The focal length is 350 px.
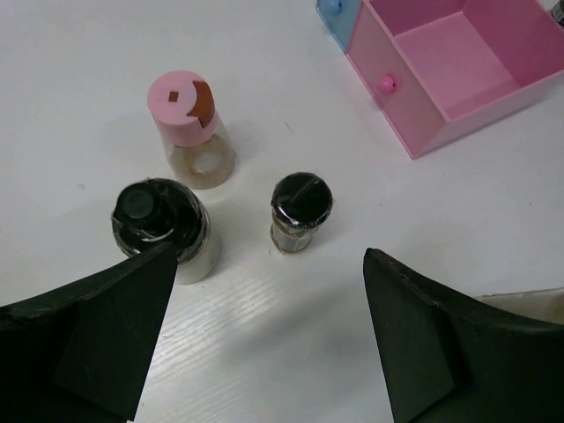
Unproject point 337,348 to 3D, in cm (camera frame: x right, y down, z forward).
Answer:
(4.9, 11.8, 30.4)

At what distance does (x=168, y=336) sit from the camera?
0.984ft

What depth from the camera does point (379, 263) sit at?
0.13 metres

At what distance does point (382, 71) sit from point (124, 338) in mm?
338

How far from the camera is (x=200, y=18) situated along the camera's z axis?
1.312ft

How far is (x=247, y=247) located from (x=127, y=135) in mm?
170

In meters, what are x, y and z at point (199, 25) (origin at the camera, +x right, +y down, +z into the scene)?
(-0.095, -0.218, 0.397)

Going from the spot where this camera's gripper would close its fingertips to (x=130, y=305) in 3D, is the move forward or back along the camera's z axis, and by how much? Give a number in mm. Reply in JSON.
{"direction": "back", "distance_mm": 42}

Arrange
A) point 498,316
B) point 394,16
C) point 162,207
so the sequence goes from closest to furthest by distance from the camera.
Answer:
point 498,316 → point 162,207 → point 394,16

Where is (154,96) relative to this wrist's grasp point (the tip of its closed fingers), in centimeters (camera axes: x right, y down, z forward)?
(-8.5, -10.1, 9.7)

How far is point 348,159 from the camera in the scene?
0.36m

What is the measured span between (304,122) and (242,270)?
0.17 metres

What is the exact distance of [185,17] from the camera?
1.311ft

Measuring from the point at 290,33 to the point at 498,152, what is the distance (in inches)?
10.57

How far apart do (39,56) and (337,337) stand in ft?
1.40

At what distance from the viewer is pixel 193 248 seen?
22.7 cm

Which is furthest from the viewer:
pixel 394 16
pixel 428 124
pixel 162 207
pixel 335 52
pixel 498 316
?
pixel 335 52

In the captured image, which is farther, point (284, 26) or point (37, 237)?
point (284, 26)

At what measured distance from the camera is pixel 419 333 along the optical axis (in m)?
0.09

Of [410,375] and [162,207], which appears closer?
[410,375]

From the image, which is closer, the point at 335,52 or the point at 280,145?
the point at 280,145

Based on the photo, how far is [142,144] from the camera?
350 millimetres

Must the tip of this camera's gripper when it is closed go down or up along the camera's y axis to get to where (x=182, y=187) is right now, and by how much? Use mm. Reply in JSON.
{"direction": "up", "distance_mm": 35}

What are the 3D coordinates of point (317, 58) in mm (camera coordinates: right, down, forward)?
(41, -178, 392)

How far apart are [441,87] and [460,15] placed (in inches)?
4.42

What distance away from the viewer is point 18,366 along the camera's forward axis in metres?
0.06

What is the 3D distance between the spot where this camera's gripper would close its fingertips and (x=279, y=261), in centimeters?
17.7
